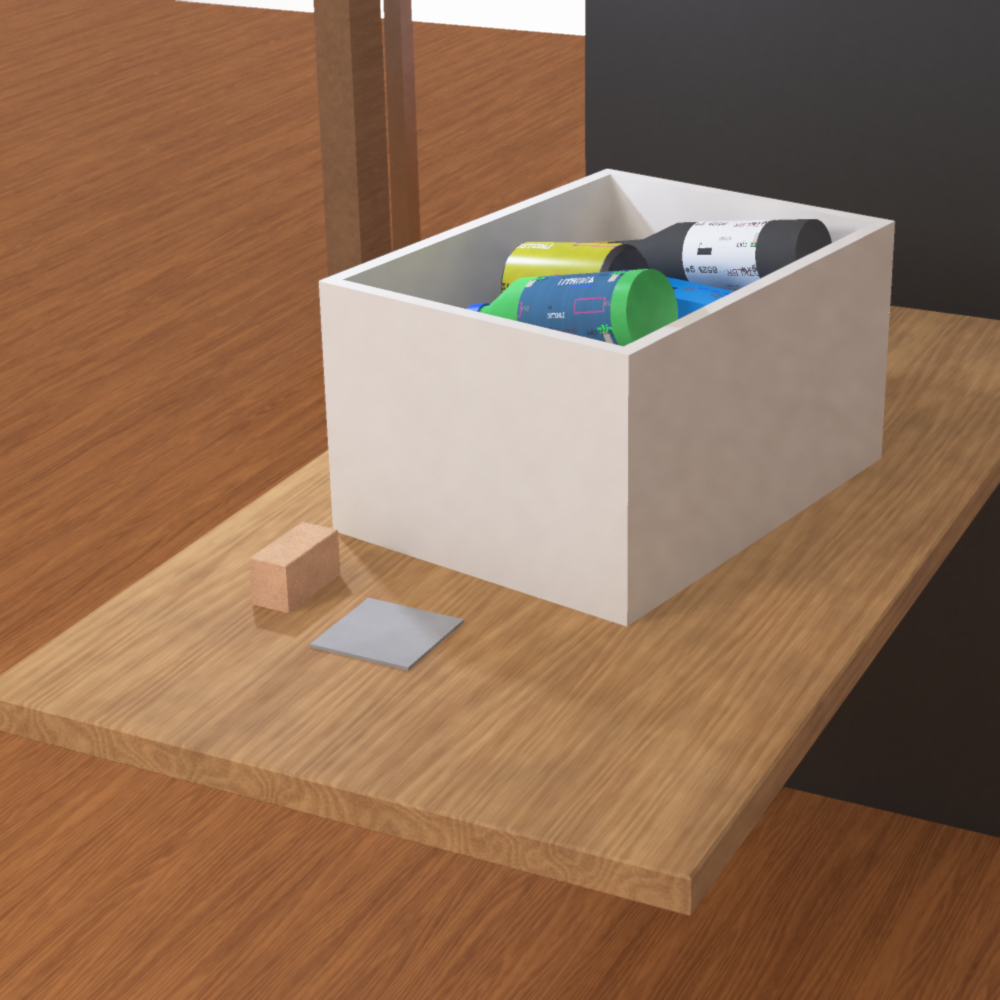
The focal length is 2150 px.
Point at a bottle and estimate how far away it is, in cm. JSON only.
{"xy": [730, 249], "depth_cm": 183.7}
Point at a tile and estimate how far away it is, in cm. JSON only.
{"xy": [387, 634], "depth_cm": 162.6}
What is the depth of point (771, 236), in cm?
181.4
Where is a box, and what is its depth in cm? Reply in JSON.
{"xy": [294, 567], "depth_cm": 166.1}
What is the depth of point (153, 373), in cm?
393.7
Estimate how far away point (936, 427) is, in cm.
198.6
